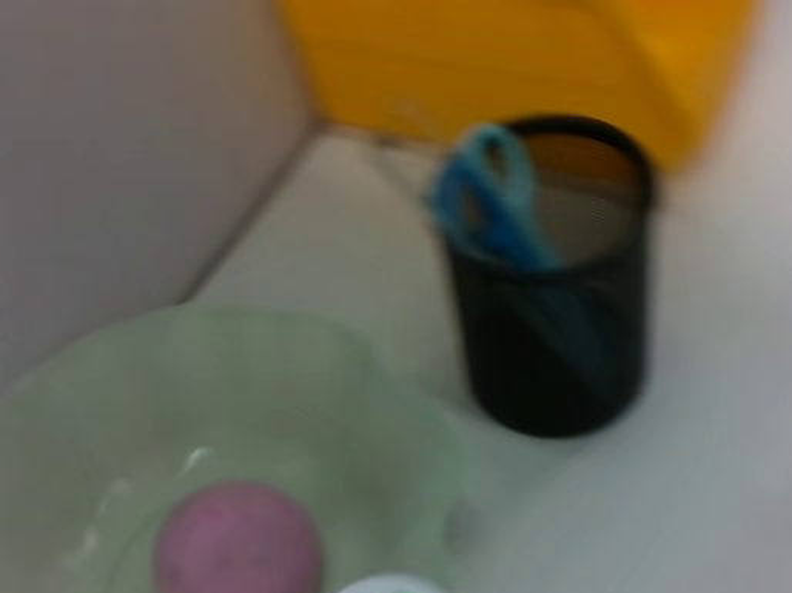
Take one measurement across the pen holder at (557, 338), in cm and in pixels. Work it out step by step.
Actual size ≈ 12.9 cm
Edge pixels: (538, 435), (554, 116)
Size in pixels = sqrt((554 - 538)^2 + (435 - 116)^2) = 319 px
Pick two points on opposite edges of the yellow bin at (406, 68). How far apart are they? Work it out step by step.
Actual size ≈ 21.9 cm
Edge pixels: (313, 83), (728, 83)
Size in pixels = 728 - 313 = 415 px
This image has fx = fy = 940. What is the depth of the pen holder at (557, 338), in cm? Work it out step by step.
Depth = focal length * actual size / size in pixels = 940 * 12.9 / 319 = 38.0 cm
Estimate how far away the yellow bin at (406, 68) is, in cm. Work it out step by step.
Depth = focal length * actual size / size in pixels = 940 * 21.9 / 415 = 49.6 cm
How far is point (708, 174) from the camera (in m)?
0.474
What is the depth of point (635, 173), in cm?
35.3
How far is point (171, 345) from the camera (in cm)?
41.1
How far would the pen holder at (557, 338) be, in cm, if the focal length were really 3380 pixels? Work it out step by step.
Depth = focal length * actual size / size in pixels = 3380 * 12.9 / 319 = 136.7 cm
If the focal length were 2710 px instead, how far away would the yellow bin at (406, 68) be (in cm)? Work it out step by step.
Depth = focal length * actual size / size in pixels = 2710 * 21.9 / 415 = 143.0 cm
